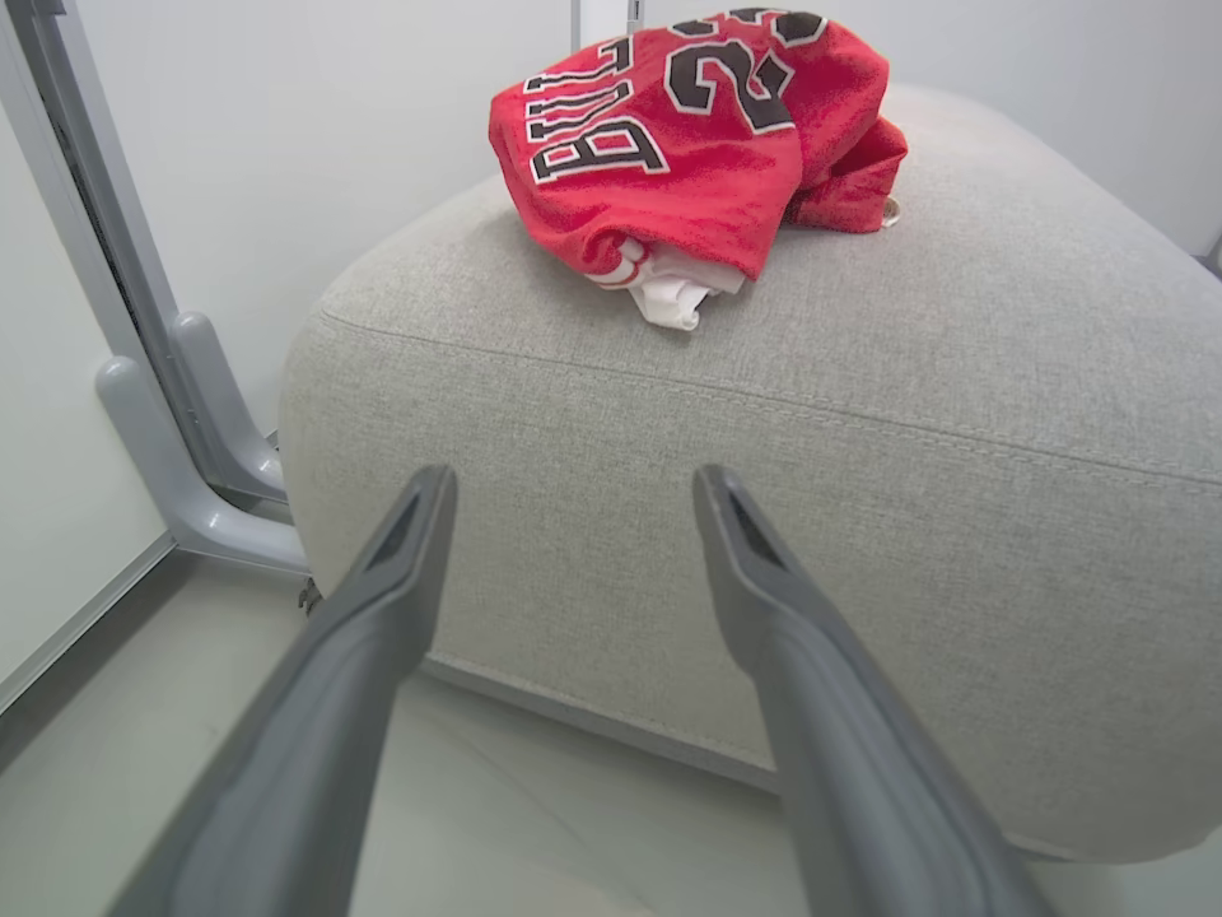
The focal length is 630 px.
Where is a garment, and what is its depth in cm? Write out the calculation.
Location: (699, 131)
Edges: (537, 240), (885, 61)
Apparent span = sqrt((885 - 537)^2 + (240 - 61)^2) = 391 px
True span: about 18.7 cm
Distance from the camera = focal length * true span / apparent span = 630 * 18.7 / 391 = 30.1 cm
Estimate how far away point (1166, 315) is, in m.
0.276
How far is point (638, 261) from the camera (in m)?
0.273
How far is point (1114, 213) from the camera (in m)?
0.378
